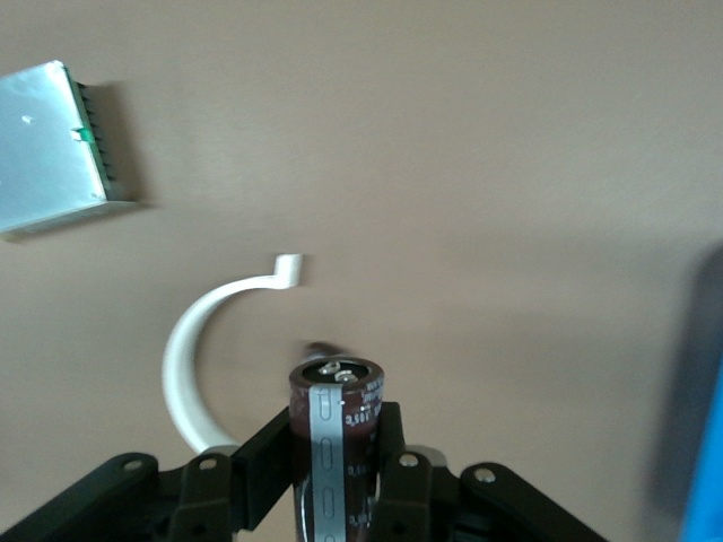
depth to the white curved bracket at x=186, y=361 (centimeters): 34.9
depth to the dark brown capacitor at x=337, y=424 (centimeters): 12.6
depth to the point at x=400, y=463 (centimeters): 11.6
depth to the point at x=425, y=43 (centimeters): 30.6
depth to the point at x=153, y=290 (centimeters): 35.5
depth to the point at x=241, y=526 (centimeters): 8.5
